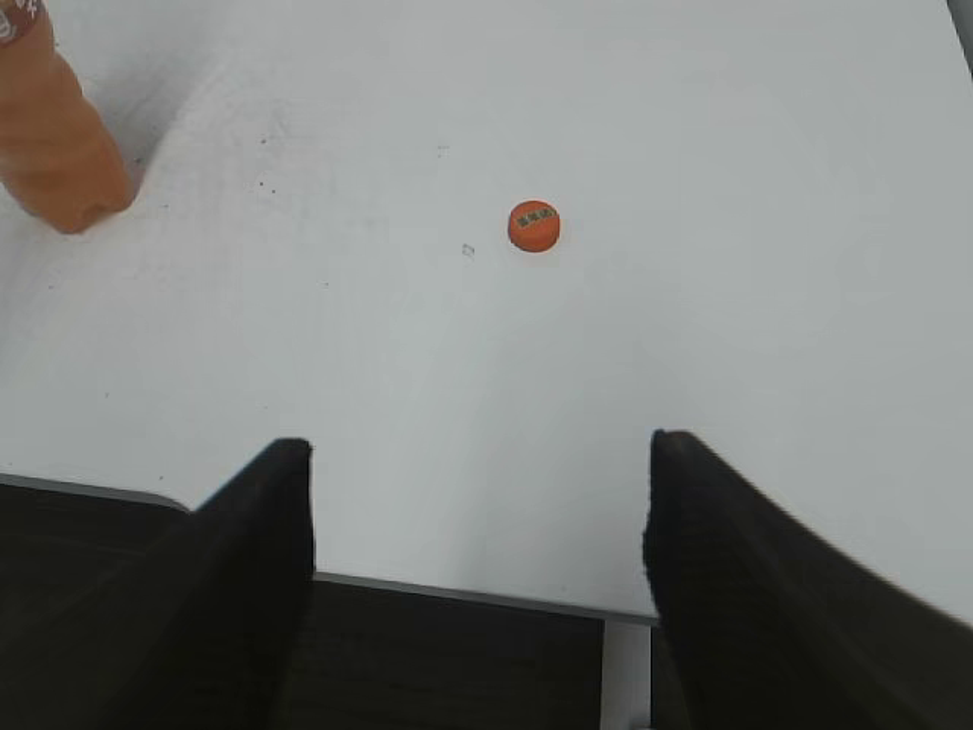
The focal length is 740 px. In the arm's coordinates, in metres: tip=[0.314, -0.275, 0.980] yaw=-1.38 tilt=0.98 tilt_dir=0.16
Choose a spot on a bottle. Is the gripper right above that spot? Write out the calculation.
Bottle: pixel (63, 166)
Going straight down, the gripper lands at: (451, 679)
Gap right in the image ~ -0.199 m
Gap up in the image ~ 0.238 m
Image right, in the arm's axes = (cos(yaw), sin(yaw)) = (cos(-1.38), sin(-1.38)) = (0.190, -0.982)
Image up, in the arm's axes = (-sin(yaw), cos(yaw)) = (0.982, 0.190)
Move = gap right * image right + gap up * image up = -0.199 * (0.190, -0.982) + 0.238 * (0.982, 0.190) = (0.196, 0.241) m
Goal = tip + move = (0.314, -0.275) + (0.196, 0.241) = (0.510, -0.034) m
Distance to move = sqrt(0.196**2 + 0.241**2) = 0.311 m
Lined up (within 0.02 m)? 0.311 >= 0.02, so no
